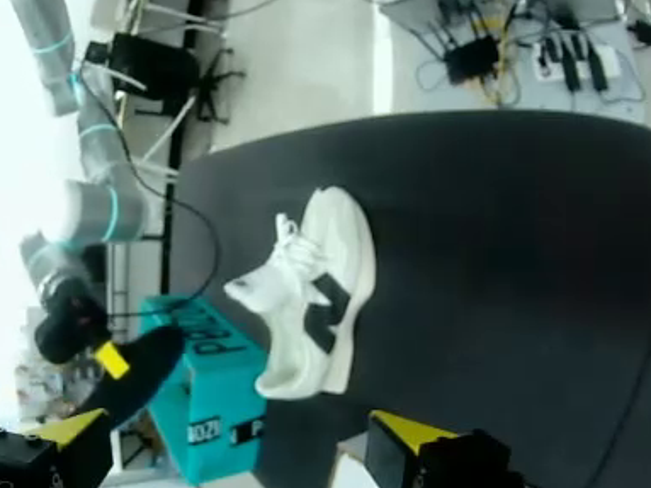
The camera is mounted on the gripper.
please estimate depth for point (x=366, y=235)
Approx. 45.8 centimetres
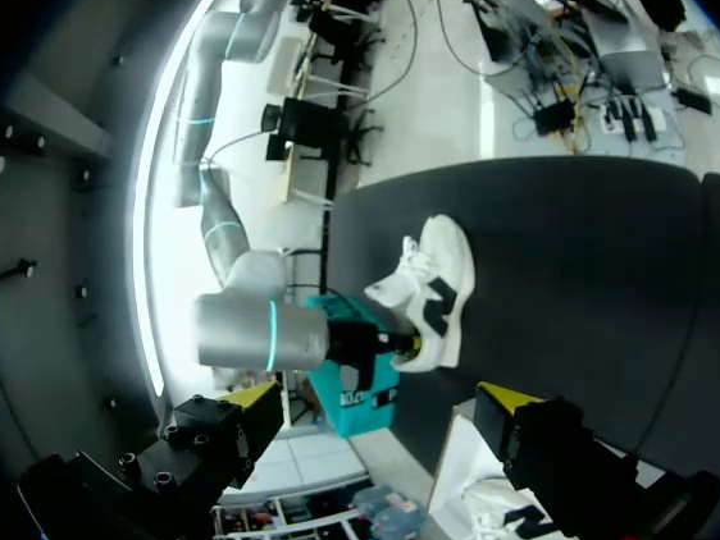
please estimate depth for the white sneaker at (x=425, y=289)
Approx. 42.6 centimetres
